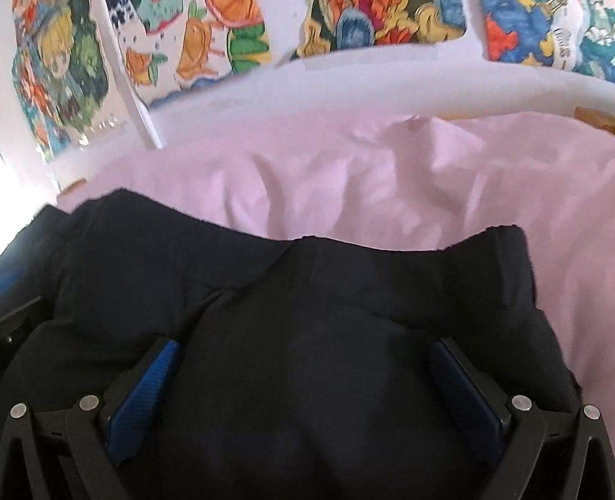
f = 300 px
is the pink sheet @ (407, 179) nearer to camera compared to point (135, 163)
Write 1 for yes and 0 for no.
1
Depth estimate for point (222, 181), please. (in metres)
0.290 metres.
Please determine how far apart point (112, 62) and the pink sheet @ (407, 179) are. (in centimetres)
53.6 centimetres.
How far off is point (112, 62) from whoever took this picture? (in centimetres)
36.6 centimetres.
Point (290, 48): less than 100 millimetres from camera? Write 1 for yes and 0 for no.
0
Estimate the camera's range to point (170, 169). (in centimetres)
32.3 centimetres.
